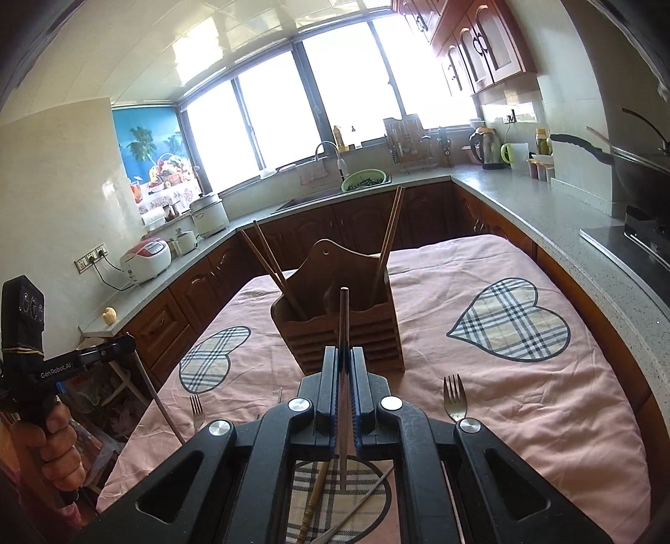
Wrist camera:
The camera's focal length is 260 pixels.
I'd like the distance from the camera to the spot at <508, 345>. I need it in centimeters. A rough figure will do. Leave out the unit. 28
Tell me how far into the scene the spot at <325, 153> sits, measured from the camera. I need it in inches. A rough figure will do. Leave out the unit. 68
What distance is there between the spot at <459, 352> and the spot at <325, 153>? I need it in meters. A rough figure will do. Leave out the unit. 1.81
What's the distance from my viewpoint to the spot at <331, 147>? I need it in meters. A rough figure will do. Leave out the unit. 1.70
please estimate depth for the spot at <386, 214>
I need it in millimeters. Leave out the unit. 1347
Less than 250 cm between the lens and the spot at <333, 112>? yes
